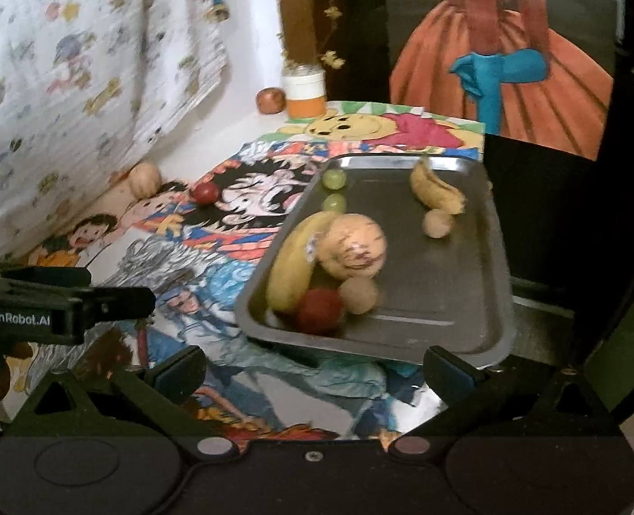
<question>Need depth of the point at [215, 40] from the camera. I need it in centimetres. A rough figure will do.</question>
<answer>The depth is 53 centimetres.</answer>
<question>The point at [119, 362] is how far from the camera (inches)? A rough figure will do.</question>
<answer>That's 9 inches.</answer>
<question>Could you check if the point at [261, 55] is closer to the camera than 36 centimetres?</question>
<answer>Nope.</answer>
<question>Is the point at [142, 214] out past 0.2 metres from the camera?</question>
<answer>Yep.</answer>
